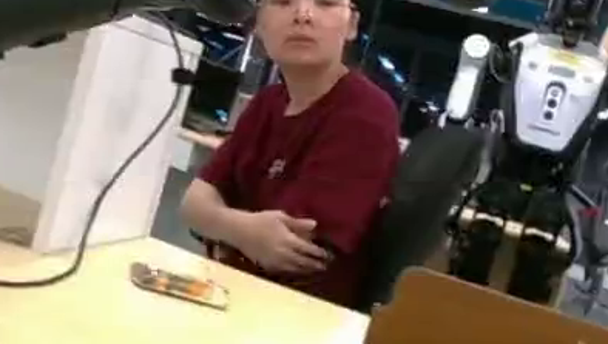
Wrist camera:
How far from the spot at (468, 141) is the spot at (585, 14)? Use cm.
Approx. 117.6 centimetres.

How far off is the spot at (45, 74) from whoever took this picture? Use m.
Approx. 0.871 metres.

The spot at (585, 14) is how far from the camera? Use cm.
Approx. 196.7 centimetres.

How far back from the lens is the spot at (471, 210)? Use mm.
Approx. 2251 millimetres.

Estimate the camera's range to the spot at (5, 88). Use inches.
Approx. 35.0 inches.

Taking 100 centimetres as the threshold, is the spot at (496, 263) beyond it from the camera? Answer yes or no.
Yes.

